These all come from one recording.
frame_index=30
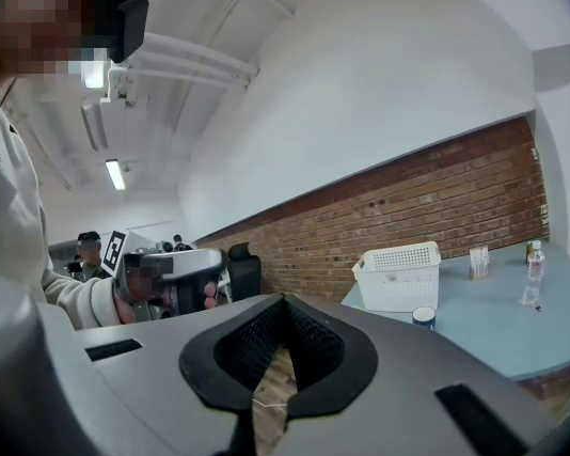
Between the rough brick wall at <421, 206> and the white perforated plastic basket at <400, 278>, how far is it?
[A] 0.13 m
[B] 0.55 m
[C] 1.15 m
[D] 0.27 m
[B]
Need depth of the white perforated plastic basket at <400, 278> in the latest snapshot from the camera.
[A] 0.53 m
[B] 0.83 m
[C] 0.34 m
[A]
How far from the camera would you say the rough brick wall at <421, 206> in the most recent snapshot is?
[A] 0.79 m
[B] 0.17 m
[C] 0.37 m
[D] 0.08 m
[A]
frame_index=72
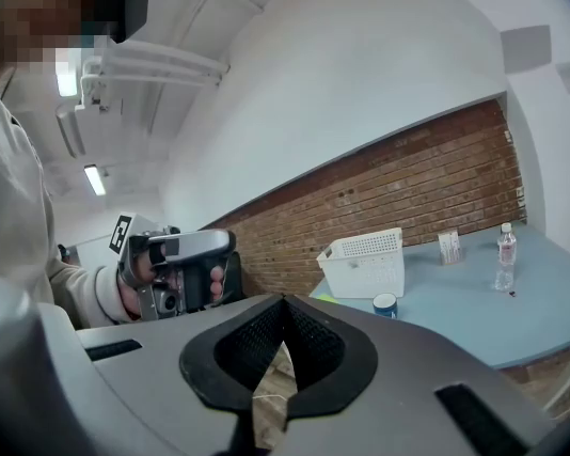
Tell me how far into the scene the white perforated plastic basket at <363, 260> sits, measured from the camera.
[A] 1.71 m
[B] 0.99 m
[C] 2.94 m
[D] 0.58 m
[D]
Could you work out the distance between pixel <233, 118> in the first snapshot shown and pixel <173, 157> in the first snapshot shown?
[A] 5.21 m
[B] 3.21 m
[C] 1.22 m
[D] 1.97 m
[D]
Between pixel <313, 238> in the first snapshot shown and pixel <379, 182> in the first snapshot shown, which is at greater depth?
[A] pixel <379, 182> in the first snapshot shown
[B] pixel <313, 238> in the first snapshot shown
[B]
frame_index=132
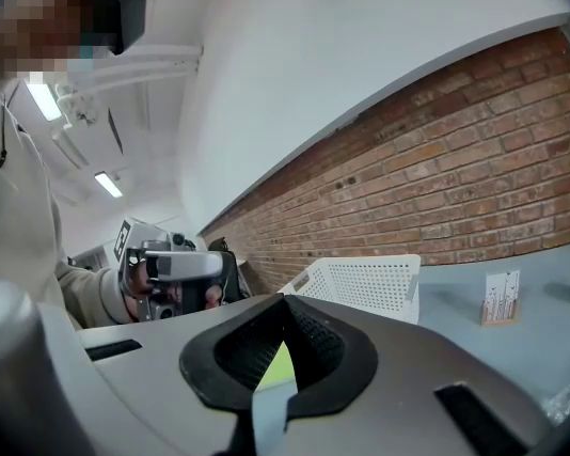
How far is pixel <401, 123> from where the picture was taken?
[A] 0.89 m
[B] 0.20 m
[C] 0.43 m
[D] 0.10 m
[C]
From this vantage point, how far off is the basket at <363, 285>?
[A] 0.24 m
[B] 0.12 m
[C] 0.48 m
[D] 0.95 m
[C]
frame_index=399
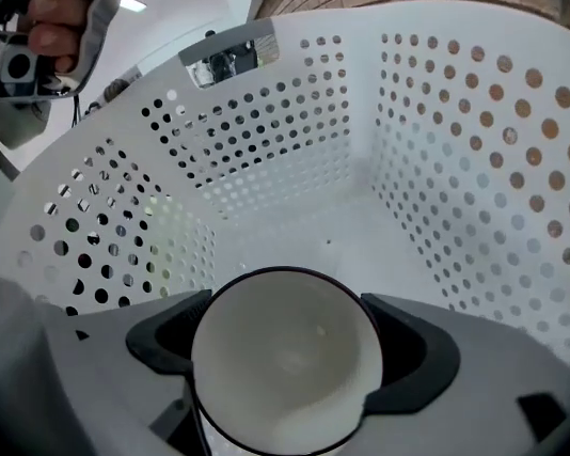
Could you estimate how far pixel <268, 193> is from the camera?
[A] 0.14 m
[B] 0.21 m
[B]
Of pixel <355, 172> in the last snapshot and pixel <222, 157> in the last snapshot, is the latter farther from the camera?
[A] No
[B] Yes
[A]
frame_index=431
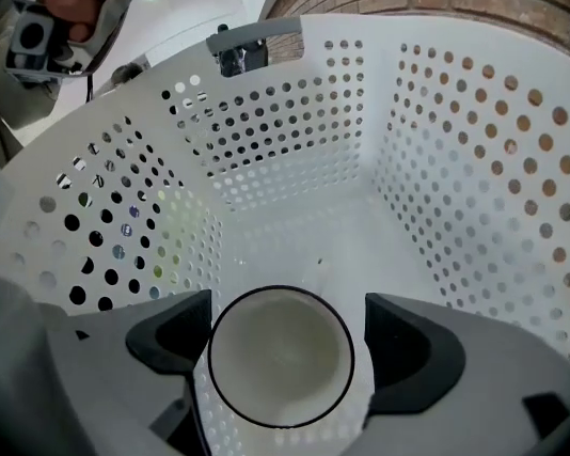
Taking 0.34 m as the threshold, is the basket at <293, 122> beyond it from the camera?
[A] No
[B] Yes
[A]
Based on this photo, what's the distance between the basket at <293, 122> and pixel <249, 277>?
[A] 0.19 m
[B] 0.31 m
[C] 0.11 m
[A]
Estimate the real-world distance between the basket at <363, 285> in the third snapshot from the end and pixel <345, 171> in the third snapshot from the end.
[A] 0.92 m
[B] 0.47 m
[B]
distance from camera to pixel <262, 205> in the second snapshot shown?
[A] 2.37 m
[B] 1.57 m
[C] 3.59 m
[B]
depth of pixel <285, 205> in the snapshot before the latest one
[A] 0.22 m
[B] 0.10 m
[A]
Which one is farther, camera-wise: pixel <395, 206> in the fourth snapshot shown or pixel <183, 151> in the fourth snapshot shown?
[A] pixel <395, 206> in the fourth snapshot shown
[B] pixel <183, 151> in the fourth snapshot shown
[A]
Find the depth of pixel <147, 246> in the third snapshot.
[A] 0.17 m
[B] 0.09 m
[A]
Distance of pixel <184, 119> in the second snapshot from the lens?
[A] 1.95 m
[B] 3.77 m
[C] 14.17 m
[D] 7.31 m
[A]
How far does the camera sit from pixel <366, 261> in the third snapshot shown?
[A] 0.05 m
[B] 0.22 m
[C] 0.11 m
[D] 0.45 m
[D]
